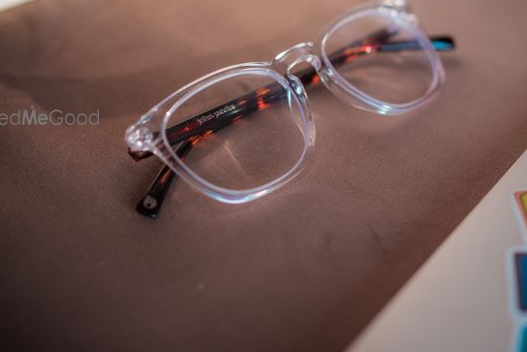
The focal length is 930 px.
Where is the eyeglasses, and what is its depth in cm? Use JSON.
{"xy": [282, 109], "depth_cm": 38.3}
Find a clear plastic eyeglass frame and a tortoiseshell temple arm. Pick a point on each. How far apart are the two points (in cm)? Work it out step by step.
Clear plastic eyeglass frame: pixel (279, 91), depth ≈ 38.1 cm
Tortoiseshell temple arm: pixel (254, 105), depth ≈ 37.6 cm
Offset across the image ≈ 1.1 cm
Depth offset = 38.1 - 37.6 = 0.5 cm
Straight-line distance = √(offset across the image² + depth offset²) = √(1.1² + 0.5²) = 1.2 cm
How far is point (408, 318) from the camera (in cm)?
30.4
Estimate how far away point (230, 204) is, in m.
0.349
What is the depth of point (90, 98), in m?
0.383
